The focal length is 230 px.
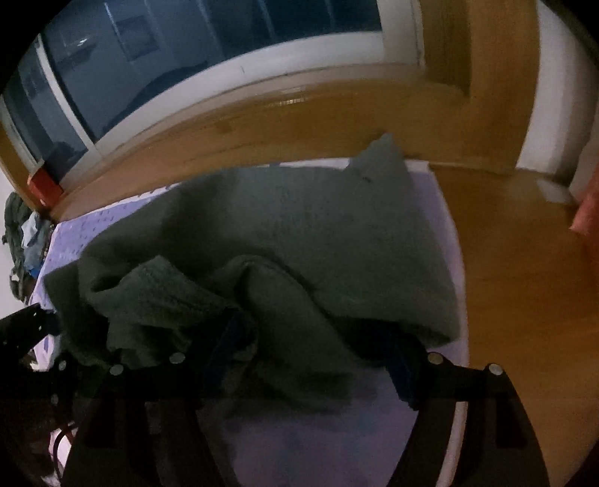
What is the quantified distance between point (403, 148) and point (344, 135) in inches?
2.19

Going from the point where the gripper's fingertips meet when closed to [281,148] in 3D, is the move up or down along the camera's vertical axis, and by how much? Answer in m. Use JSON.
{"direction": "up", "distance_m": 0.137}

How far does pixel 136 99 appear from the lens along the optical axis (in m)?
0.250

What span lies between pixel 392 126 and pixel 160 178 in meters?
0.288

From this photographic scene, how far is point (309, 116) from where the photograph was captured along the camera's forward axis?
0.573 feet

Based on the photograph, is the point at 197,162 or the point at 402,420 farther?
the point at 197,162

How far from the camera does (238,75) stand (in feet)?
0.740

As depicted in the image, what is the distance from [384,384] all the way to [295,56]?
325mm

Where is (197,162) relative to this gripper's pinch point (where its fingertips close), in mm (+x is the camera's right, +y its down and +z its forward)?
(-124, -141, 103)

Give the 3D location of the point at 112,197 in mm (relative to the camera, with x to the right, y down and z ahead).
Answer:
(-353, -101, 309)

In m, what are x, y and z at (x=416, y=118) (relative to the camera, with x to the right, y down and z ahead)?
(0.095, -0.112, 0.152)

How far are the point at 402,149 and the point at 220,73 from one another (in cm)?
25.2

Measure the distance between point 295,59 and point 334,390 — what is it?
0.323 m

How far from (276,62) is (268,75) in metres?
0.022

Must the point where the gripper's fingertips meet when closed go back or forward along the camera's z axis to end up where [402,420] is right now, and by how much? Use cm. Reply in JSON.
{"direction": "back", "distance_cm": 3.2}

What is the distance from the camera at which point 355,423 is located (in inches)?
4.07

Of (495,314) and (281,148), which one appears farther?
(281,148)

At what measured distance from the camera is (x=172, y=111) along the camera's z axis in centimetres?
27.4

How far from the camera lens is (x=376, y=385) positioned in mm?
113

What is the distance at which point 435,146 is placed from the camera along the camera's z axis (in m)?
0.167

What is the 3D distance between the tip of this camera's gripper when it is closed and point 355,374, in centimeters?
4.6

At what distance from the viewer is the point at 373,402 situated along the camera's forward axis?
0.357 feet

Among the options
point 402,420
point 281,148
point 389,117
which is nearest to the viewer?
point 402,420

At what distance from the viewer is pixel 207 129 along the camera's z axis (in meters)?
0.199

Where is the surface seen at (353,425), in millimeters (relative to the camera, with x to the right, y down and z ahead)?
(29, 100, 103)

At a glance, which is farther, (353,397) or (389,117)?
(389,117)

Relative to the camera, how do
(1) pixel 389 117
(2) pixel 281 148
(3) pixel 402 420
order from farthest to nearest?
(2) pixel 281 148 → (1) pixel 389 117 → (3) pixel 402 420
